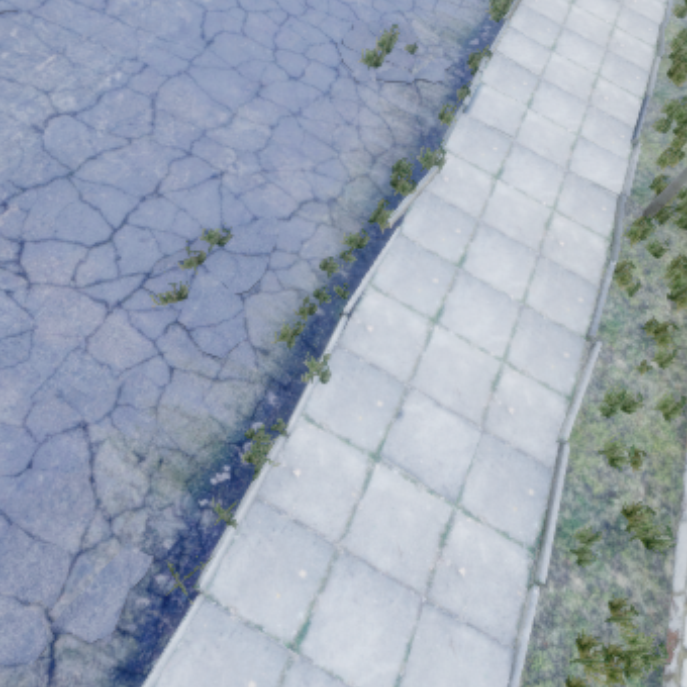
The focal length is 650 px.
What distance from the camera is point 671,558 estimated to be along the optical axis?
319 inches

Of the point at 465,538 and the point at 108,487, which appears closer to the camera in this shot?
the point at 108,487

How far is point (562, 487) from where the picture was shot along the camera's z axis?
793 centimetres

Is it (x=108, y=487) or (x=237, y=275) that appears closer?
(x=108, y=487)

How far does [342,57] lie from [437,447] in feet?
21.1

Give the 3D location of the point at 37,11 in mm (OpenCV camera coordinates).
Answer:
(-4558, -4933, 8783)

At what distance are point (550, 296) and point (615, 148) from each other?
3811mm

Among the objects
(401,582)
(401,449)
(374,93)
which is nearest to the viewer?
(401,582)

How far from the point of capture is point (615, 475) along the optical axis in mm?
8343

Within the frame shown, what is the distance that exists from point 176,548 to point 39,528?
1.27m

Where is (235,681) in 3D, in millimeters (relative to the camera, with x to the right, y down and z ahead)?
(-971, 2909, 6361)

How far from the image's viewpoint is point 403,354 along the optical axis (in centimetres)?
818

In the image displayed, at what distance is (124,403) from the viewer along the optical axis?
22.9ft

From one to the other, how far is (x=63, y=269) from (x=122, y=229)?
2.80 ft

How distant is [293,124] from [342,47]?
6.81ft

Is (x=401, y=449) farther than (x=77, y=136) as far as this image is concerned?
No

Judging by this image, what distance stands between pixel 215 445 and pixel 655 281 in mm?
7048

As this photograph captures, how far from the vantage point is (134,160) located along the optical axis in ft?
27.0

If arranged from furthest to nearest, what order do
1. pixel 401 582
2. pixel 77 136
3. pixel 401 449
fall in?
pixel 77 136
pixel 401 449
pixel 401 582

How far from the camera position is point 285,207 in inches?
338

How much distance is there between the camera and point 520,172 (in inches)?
400

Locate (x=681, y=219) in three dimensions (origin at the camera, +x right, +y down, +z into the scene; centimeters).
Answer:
(556, -210, 1054)

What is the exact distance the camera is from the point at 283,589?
22.2ft
